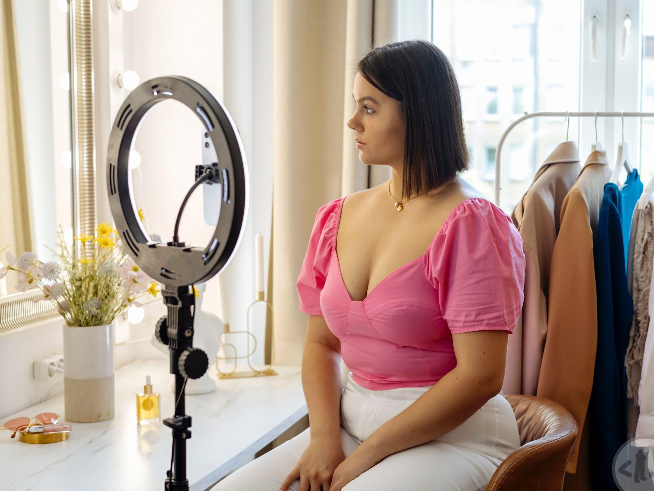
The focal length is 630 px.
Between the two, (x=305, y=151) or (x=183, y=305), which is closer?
(x=183, y=305)

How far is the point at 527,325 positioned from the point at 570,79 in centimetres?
93

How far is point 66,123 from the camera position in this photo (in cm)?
171

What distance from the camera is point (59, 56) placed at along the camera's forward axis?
1.68 m

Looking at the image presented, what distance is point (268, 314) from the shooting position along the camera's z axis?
2052mm

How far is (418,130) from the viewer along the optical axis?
117cm

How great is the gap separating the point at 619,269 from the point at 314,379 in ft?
2.52

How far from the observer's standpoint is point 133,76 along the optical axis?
1.89m

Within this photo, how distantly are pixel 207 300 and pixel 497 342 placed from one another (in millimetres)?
1270

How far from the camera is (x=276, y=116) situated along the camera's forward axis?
192 cm

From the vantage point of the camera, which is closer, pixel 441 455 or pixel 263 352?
pixel 441 455

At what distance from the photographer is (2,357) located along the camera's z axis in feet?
4.95

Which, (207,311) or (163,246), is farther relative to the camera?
(207,311)

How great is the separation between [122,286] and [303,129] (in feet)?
2.41

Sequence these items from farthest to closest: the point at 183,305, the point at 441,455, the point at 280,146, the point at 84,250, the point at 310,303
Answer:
the point at 280,146
the point at 84,250
the point at 310,303
the point at 441,455
the point at 183,305

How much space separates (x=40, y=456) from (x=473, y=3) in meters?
1.78

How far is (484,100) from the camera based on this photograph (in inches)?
81.8

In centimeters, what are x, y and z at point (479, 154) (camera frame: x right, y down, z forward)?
(51, -30, 210)

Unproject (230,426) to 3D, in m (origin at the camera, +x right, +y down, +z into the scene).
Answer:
(-0.22, 0.41, 1.43)

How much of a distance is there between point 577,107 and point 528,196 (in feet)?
2.20

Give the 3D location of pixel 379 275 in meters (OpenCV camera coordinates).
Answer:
(0.10, 0.06, 1.16)

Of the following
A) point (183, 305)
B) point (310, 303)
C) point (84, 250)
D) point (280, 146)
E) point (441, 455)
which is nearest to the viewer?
point (183, 305)

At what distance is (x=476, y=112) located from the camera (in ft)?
6.85
